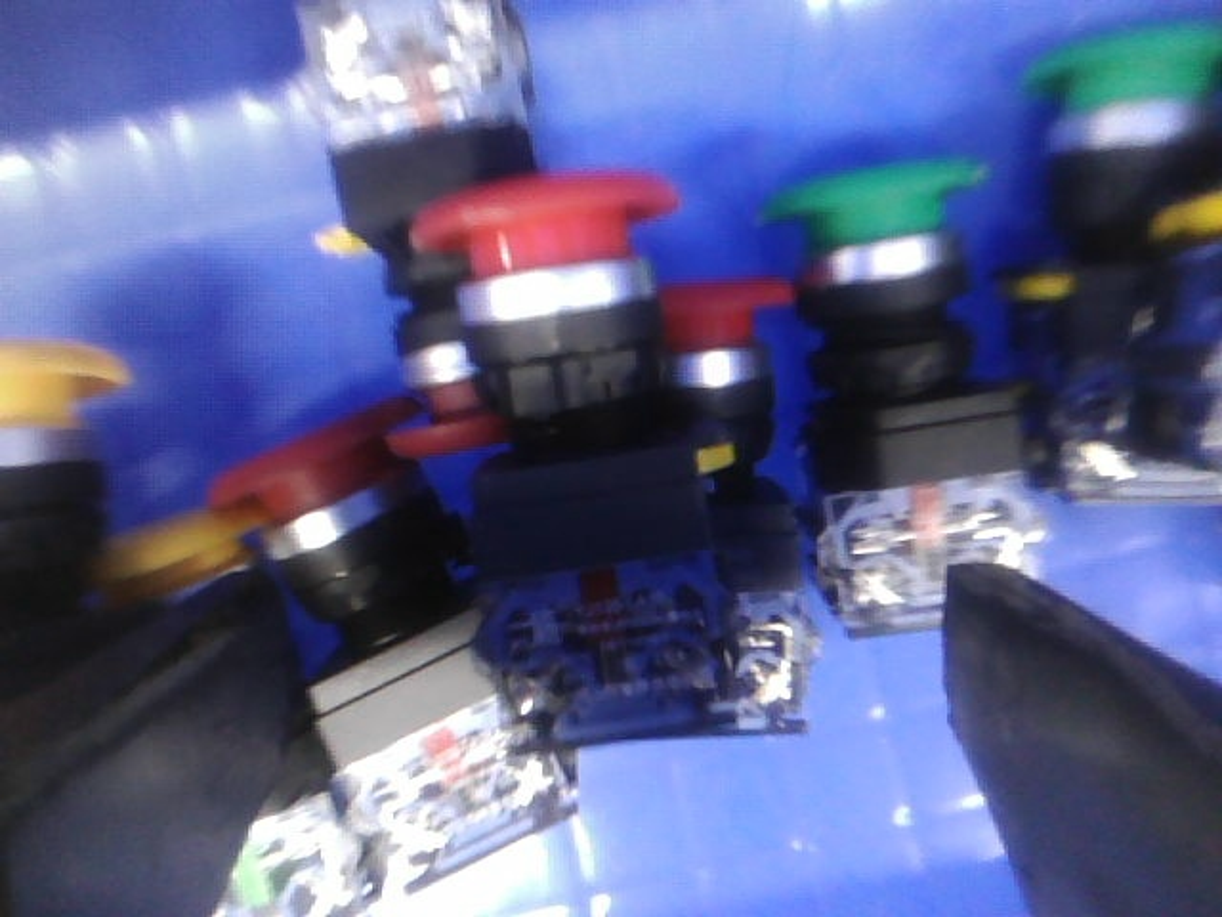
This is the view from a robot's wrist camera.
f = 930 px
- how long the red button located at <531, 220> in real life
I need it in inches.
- 1.5 in
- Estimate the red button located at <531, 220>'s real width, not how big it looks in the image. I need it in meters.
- 0.013 m
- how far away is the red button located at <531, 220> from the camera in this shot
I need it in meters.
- 0.127 m
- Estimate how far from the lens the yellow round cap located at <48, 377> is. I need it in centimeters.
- 13.3 cm
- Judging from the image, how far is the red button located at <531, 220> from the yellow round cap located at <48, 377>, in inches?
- 2.8 in
